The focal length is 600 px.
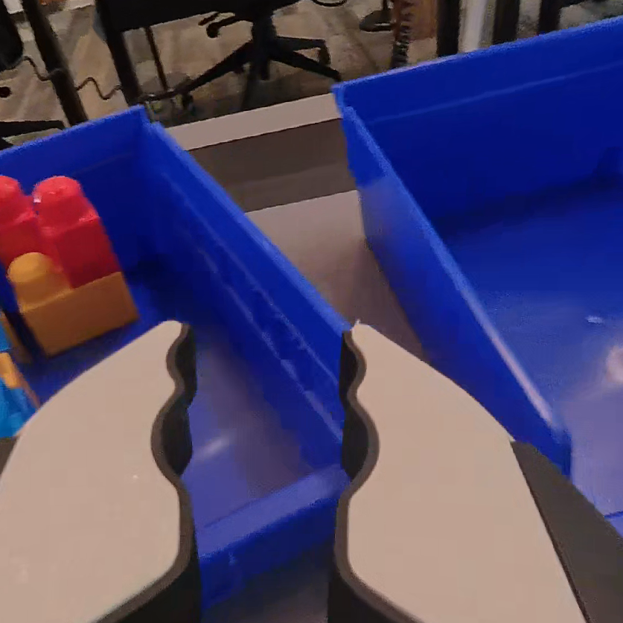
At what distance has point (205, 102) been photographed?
8.571ft

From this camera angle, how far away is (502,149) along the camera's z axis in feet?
1.386

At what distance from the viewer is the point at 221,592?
0.215 m

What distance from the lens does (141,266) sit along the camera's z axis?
0.441 m

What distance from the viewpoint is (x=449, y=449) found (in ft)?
0.299

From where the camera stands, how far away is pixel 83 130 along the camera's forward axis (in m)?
0.389

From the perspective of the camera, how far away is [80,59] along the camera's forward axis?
3452 millimetres
